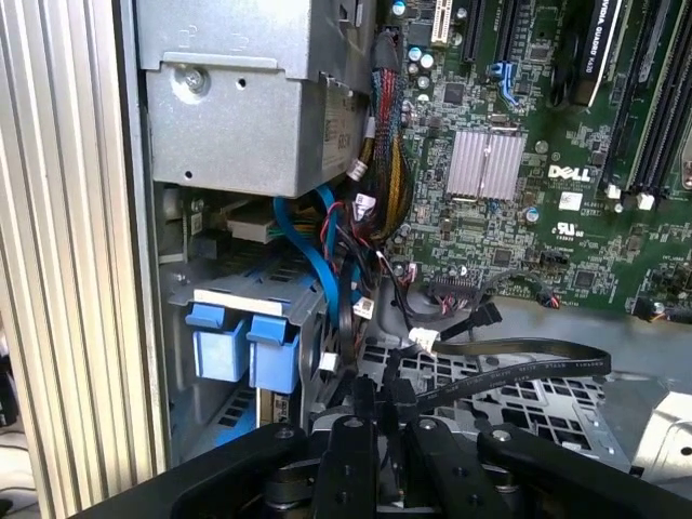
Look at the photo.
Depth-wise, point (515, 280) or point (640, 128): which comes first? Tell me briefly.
It looks like point (640, 128) is nearer.

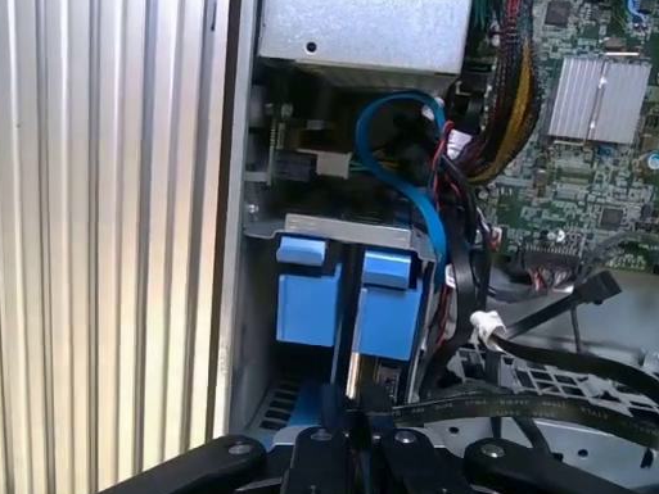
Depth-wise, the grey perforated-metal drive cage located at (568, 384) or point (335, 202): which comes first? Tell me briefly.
It looks like point (335, 202) is nearer.

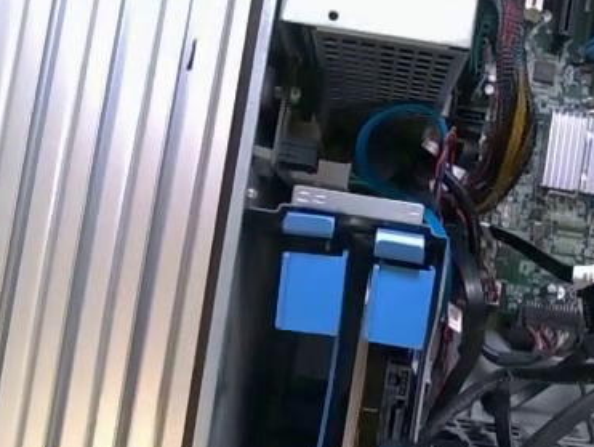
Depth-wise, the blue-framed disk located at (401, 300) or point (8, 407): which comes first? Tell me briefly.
It looks like the blue-framed disk located at (401, 300) is nearer.

